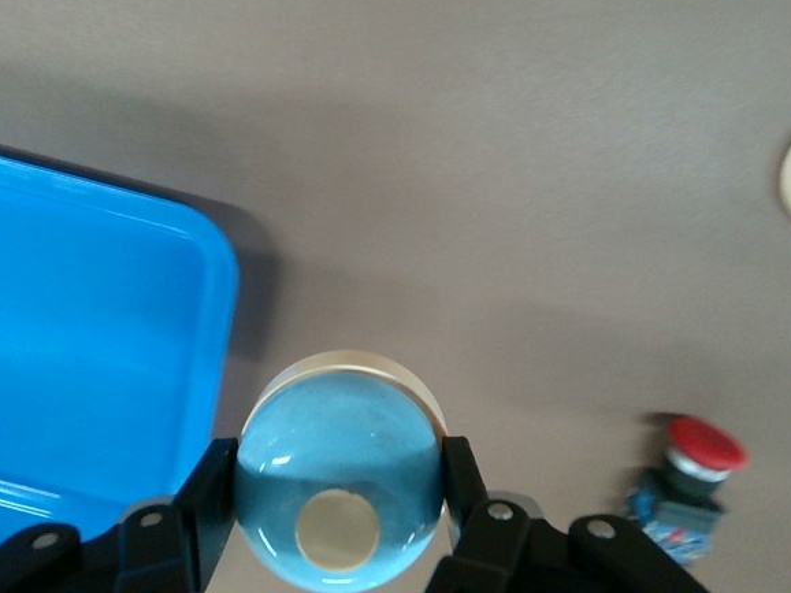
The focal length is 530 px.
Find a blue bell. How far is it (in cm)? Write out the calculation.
Pixel: (341, 443)
Endpoints: (236, 471), (442, 471)
Span in pixels = 442 - 236 = 206 px
True span ≈ 5.3 cm
Depth = focal length * true span / span in pixels = 530 * 5.3 / 206 = 13.6 cm
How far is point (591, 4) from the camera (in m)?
0.251
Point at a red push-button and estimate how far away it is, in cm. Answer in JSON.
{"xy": [686, 475], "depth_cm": 28.3}
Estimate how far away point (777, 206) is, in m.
0.269
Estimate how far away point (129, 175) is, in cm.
28.8
